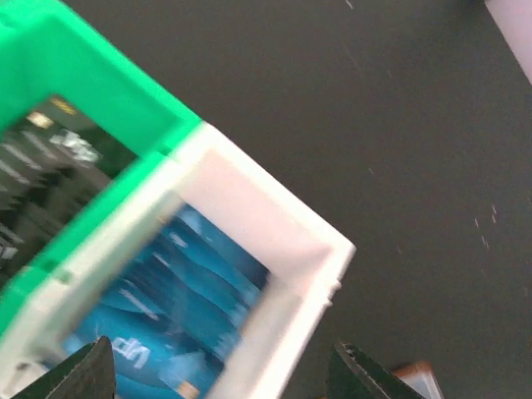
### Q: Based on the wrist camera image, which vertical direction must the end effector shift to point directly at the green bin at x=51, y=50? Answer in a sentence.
Shift up, then it points at the green bin at x=51, y=50.

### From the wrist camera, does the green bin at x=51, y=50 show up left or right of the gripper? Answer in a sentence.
I'm going with left.

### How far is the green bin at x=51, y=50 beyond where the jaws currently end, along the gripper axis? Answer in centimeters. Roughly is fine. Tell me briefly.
Still 20 cm.

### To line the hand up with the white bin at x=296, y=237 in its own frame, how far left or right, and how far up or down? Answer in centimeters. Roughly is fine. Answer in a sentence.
Aligning the claw with the white bin at x=296, y=237 in the gripper's own frame takes 5 cm right and 4 cm down.

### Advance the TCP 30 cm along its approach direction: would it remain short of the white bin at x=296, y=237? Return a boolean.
False

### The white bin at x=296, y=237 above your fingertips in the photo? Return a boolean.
True.

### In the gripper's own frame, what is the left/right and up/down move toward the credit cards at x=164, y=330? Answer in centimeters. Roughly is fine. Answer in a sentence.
To line the gripper up with the credit cards at x=164, y=330 in its own frame, it should move 4 cm left and 9 cm down.

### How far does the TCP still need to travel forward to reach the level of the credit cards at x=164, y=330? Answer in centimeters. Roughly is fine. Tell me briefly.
Around 12 cm forward.

